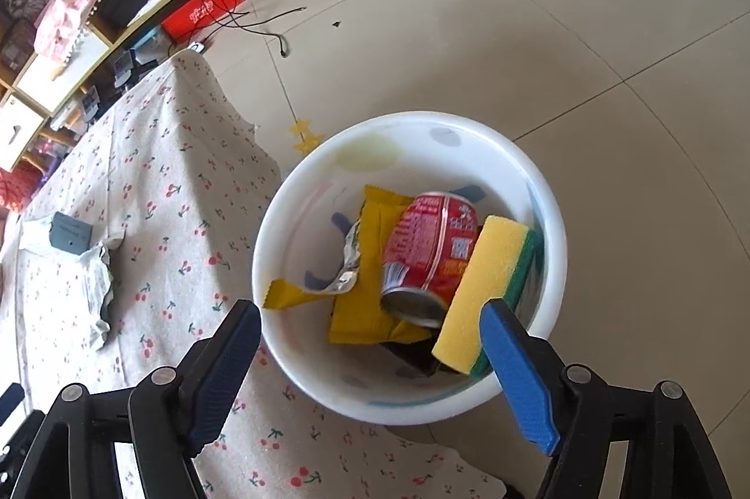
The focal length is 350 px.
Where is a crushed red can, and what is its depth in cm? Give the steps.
Pixel: (431, 244)
Edge pixels: (399, 317), (453, 193)
Span in pixels = sqrt((453 - 399)**2 + (317 - 193)**2) = 135 px
Actual span ~ 9.2 cm
Distance from the camera = focal length * actual span / span in pixels = 350 * 9.2 / 135 = 23.9 cm
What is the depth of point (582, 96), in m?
0.52
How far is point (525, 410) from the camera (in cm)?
7.0
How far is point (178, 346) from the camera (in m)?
0.20
